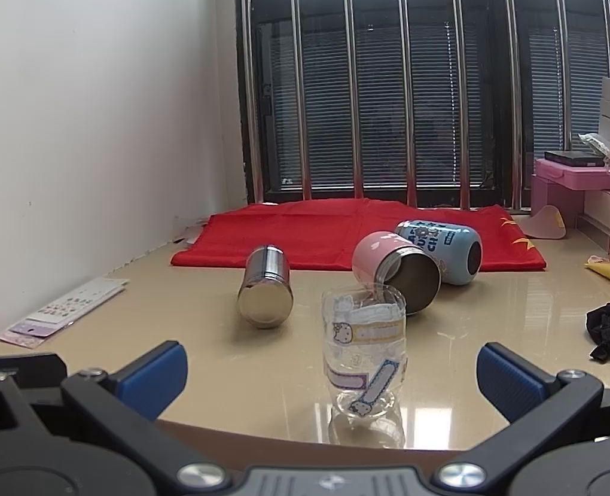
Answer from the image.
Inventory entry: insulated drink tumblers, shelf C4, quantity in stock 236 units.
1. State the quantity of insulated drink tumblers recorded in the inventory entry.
The entry records 236 units in stock.
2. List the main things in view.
Clear glass, metal cup, pink cup, blue container, red cloth, window bars, gripper
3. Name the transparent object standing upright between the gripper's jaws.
A clear glass with printed designs
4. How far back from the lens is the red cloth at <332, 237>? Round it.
~83 centimeters
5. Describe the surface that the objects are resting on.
They are on a glossy beige surface.
